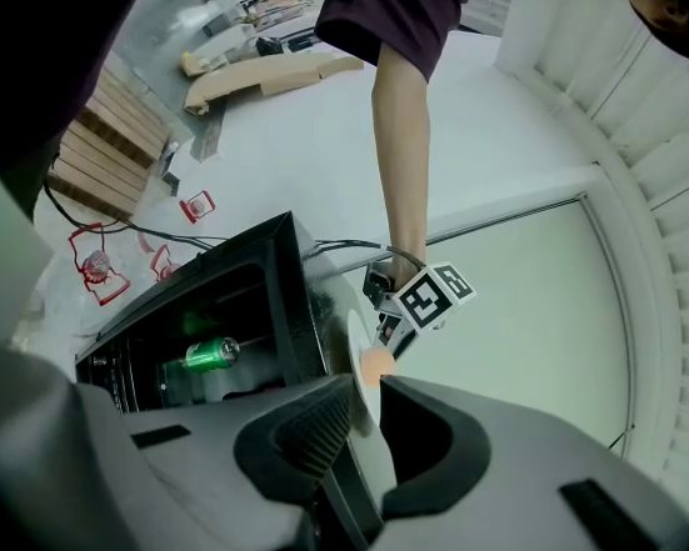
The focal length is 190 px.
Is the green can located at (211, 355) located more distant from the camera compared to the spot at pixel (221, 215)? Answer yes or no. no
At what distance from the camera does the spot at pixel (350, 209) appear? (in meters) 0.751
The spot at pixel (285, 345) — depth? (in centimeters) 14.2
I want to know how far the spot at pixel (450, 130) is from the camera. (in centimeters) 73.2
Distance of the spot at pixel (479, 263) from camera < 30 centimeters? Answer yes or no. no
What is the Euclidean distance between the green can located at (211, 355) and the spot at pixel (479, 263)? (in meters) 0.976
